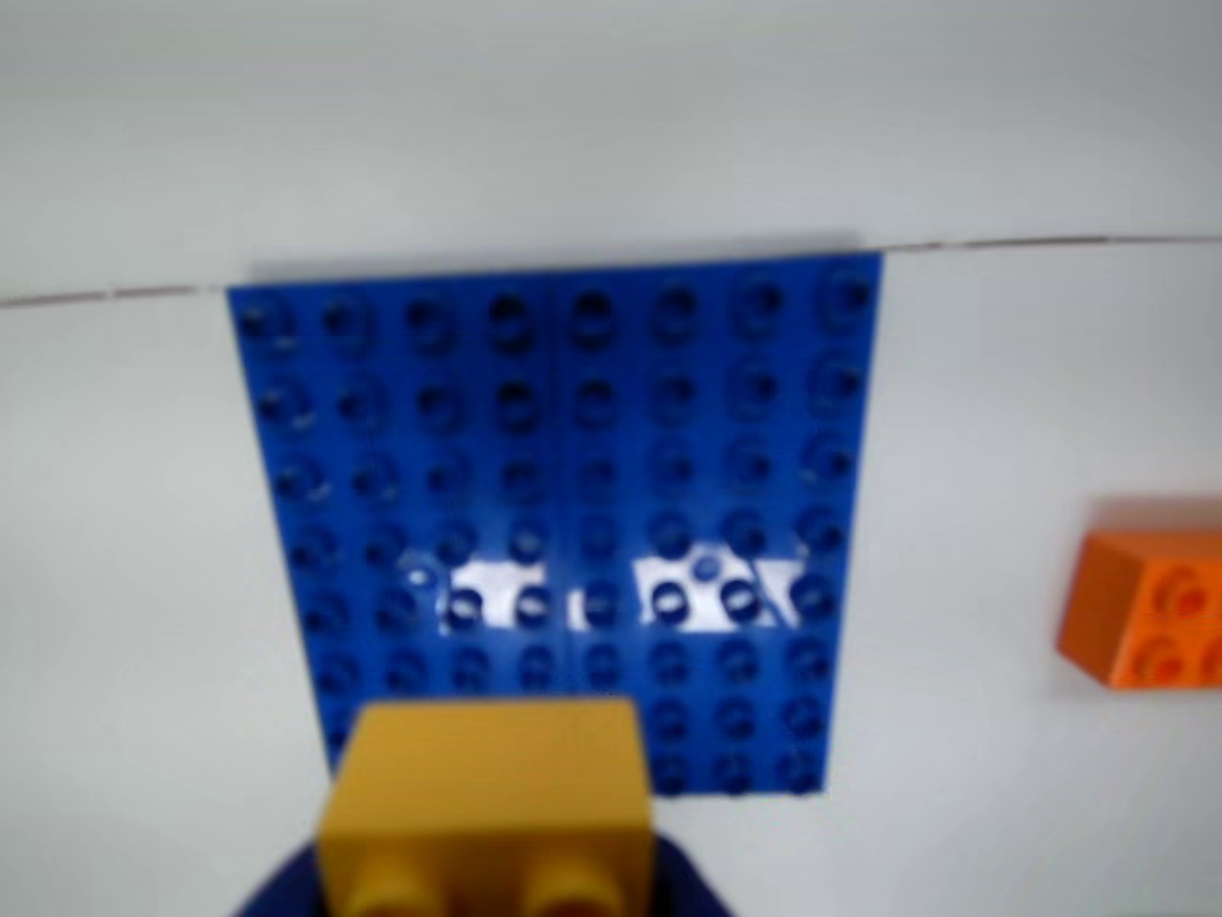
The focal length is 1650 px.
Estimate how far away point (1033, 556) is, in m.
0.305
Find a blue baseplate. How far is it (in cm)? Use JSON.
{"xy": [575, 480], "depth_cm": 28.8}
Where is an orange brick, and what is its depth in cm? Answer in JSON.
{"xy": [1150, 608], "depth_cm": 29.3}
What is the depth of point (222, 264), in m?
0.276
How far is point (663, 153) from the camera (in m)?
0.275
